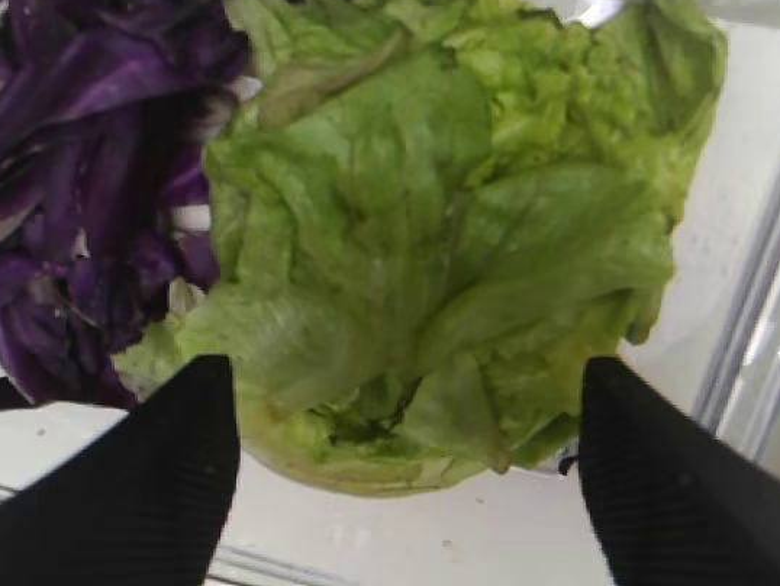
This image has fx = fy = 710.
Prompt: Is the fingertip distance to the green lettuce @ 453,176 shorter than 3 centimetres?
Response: nope

